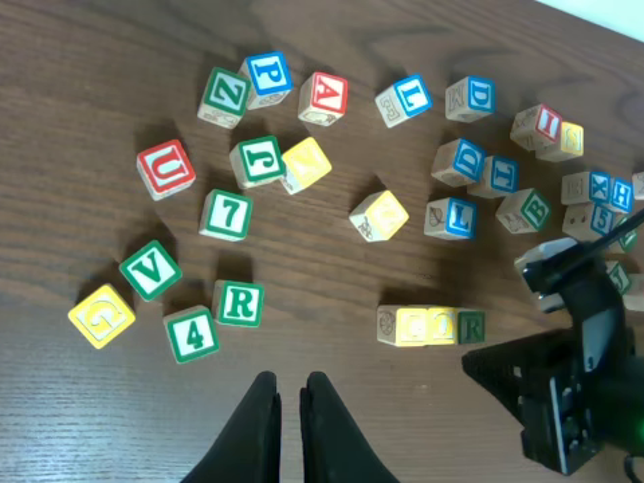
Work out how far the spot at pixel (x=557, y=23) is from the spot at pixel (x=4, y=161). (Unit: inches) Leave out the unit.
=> 21.7
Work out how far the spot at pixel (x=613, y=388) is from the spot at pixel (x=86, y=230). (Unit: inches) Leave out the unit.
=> 13.6
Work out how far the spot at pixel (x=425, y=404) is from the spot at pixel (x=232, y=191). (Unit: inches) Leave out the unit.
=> 10.0
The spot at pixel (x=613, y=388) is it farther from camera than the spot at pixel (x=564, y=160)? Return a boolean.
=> False
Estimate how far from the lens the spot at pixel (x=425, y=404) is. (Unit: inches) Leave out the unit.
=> 15.6
